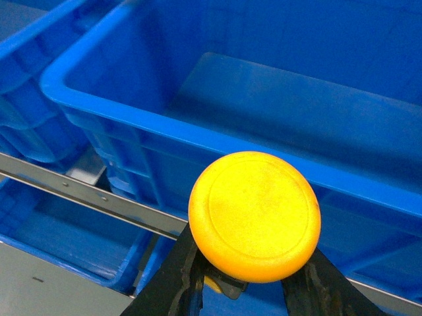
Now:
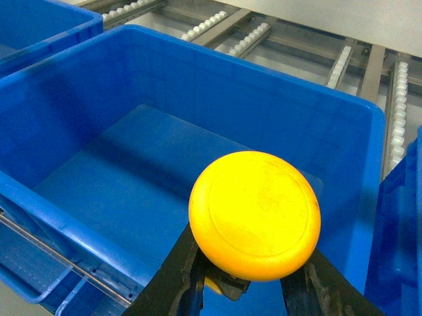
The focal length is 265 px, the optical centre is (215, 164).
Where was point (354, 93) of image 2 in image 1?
hidden
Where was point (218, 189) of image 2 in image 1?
moved
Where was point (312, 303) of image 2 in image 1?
on the gripper
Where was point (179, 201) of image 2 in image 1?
[297, 152]
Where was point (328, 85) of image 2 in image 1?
hidden
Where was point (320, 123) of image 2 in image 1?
out of view
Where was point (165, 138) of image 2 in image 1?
[250, 86]
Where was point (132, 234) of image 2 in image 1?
hidden
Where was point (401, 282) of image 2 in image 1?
out of view
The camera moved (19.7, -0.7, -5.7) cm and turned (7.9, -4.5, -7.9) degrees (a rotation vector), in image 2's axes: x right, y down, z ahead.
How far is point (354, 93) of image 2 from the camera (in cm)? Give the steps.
In image 1: hidden, so can't triangulate
Depth ~ 81.9 cm
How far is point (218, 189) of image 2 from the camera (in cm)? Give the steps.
In image 1: it moved, so can't triangulate
Depth ~ 7.2 cm
